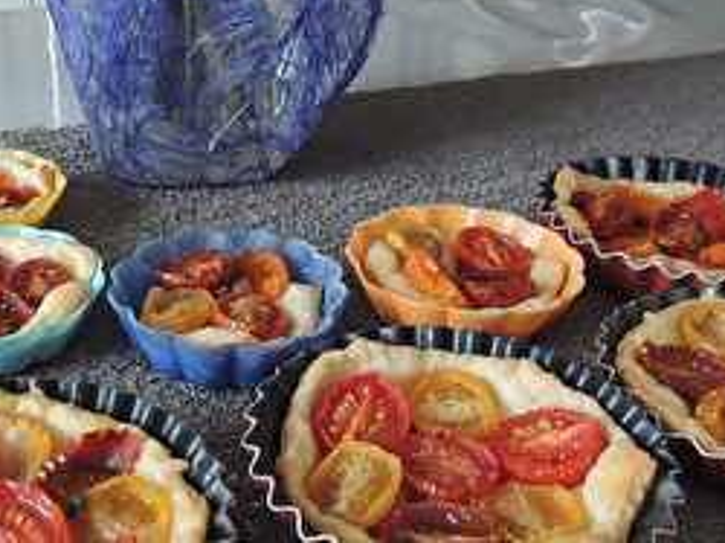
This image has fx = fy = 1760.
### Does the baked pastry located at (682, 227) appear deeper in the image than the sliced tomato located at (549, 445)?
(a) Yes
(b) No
a

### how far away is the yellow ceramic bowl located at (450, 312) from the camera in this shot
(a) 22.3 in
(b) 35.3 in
a

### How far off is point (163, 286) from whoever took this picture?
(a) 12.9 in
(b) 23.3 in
b

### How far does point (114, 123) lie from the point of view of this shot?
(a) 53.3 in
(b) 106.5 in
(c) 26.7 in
c

